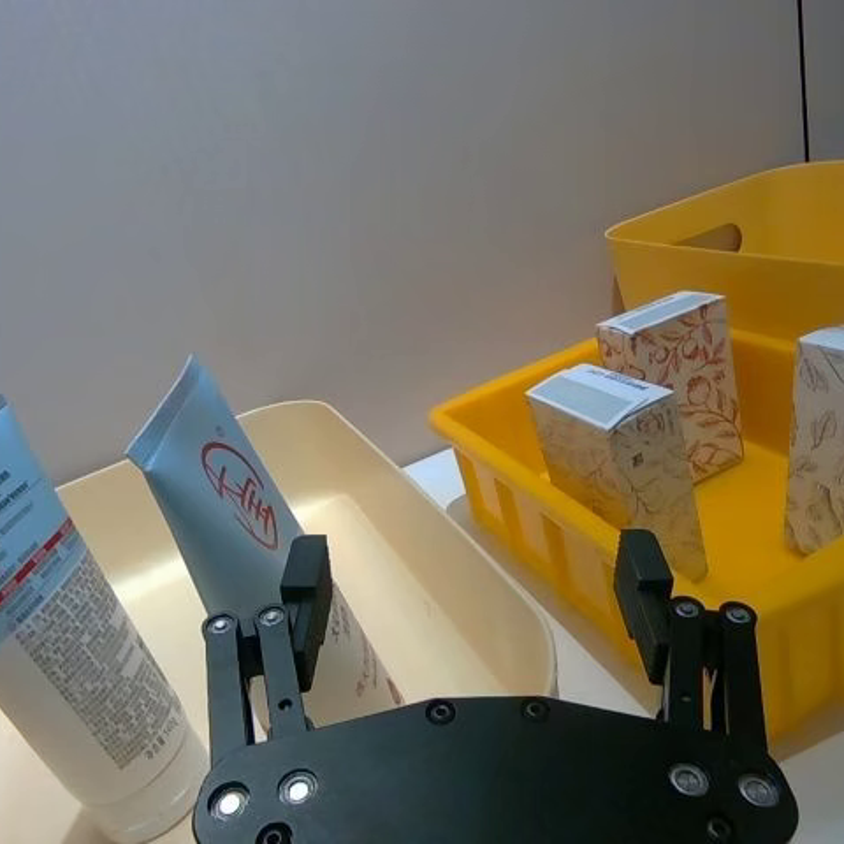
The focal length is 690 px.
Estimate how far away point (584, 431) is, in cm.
28.7
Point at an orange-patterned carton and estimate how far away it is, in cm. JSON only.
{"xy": [672, 341], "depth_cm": 35.9}
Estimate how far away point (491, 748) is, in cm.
11.8
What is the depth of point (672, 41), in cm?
49.2
